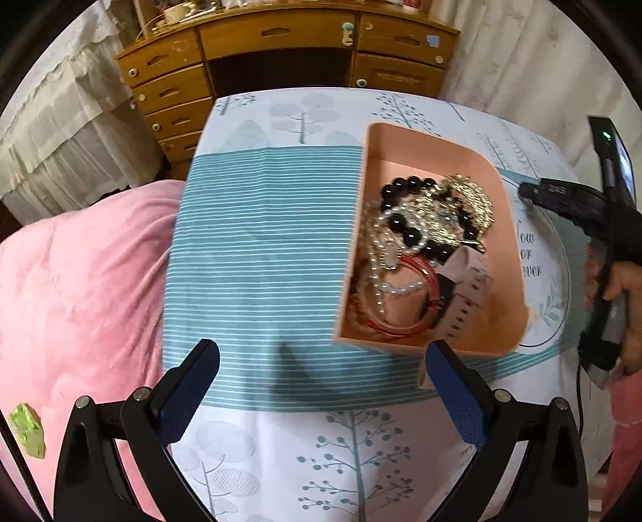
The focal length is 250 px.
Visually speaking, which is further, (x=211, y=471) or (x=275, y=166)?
(x=275, y=166)

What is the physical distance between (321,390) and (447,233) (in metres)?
0.154

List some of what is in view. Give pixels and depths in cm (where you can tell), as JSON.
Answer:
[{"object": "striped cloth", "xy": [257, 257], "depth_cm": 18.3}, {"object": "gold chain", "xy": [470, 197]}, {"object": "black bead bracelet", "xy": [405, 187]}, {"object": "pearl strand", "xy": [381, 257]}, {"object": "pale watch strap", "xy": [466, 305], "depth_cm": 11.8}, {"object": "pink blanket", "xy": [80, 281]}]

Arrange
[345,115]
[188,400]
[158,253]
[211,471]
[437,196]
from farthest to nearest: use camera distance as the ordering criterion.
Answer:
[158,253] → [345,115] → [437,196] → [211,471] → [188,400]

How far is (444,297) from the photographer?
6.41 inches

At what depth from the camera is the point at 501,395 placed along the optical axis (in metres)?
0.060

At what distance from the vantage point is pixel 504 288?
154 millimetres

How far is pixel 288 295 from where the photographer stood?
0.568ft

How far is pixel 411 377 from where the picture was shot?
0.155 meters

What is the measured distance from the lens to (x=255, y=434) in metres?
0.139

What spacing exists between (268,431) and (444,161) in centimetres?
26.7

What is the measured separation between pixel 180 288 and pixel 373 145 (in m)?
0.201

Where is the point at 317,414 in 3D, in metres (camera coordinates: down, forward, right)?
(0.095, 0.146, -0.001)

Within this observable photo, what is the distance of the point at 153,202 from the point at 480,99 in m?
0.888

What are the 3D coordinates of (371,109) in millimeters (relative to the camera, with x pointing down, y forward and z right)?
(-198, 252, 64)

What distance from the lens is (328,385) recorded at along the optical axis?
0.501 feet

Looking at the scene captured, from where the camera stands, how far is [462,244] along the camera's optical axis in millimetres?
178

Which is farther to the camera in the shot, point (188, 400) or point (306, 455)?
point (306, 455)
